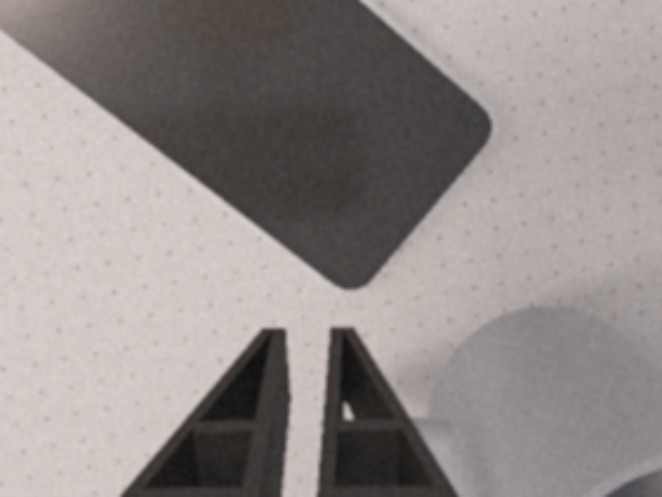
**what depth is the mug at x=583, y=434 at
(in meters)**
0.199 m

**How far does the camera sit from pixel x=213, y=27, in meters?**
0.231 m

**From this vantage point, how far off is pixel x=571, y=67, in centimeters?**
25.2 cm

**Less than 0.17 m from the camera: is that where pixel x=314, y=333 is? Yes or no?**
no

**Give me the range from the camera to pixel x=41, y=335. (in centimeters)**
25.6 cm

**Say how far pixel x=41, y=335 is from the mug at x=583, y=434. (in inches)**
5.9 in

